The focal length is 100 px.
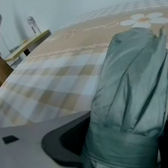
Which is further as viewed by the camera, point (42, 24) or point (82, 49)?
point (42, 24)

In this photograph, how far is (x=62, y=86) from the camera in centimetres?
21.9

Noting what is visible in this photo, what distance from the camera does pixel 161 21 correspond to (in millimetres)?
194

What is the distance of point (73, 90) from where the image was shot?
19.4 centimetres

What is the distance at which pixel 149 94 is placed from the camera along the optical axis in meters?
0.074

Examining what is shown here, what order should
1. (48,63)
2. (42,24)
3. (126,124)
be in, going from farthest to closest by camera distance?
(42,24), (48,63), (126,124)

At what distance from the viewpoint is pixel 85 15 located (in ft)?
2.312

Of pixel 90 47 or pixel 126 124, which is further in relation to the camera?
pixel 90 47

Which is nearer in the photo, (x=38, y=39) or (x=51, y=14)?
(x=51, y=14)

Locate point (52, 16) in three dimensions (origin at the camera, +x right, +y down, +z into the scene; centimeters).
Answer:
(-44.6, -79.0, 110.6)

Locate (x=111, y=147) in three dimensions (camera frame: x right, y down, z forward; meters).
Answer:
(0.019, 0.054, 0.077)

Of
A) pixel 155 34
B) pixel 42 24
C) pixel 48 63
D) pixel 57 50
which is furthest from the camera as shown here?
pixel 42 24

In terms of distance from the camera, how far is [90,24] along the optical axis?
43.8 cm

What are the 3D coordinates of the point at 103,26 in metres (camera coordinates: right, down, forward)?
(0.063, -0.223, 0.344)

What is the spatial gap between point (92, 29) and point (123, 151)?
415 millimetres

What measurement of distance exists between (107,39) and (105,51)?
6.1 centimetres

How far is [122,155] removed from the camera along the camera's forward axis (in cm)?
7.1

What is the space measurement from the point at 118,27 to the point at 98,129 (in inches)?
12.63

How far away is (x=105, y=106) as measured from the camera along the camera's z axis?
0.290ft

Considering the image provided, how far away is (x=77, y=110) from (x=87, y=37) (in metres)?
0.266

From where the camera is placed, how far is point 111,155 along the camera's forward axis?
75 millimetres

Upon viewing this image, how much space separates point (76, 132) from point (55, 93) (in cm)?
13.8

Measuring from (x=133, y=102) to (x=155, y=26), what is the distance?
0.852 feet
